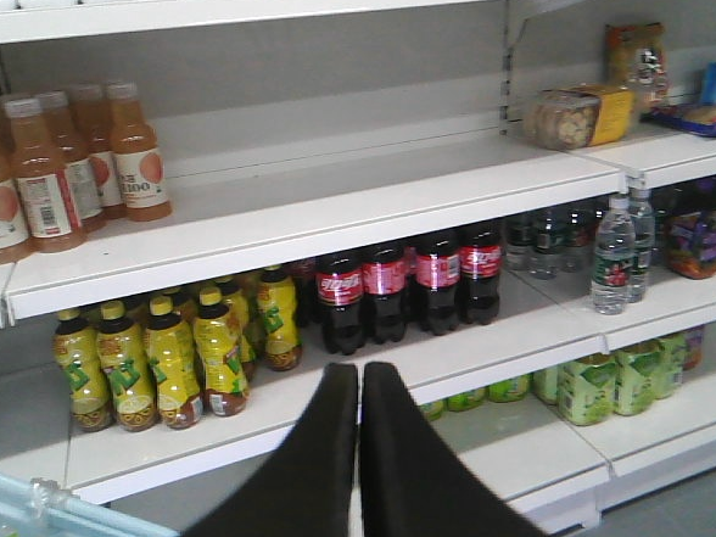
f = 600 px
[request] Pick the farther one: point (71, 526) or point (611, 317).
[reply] Point (611, 317).
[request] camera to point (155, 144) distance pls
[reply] 87.8cm.
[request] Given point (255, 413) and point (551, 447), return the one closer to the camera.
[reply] Point (255, 413).
